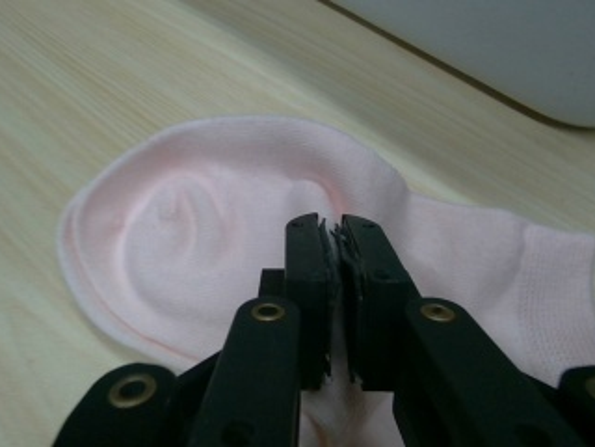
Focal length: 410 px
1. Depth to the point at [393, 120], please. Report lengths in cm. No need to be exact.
Approx. 16 centimetres
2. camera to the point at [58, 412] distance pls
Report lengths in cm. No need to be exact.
Approx. 12 centimetres
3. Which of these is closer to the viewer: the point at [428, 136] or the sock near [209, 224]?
The sock near [209, 224]
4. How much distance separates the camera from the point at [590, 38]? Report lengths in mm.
Approx. 117 millimetres
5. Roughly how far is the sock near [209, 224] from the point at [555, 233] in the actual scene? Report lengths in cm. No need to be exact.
Approx. 11 centimetres
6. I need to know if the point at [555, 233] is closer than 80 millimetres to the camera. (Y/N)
N
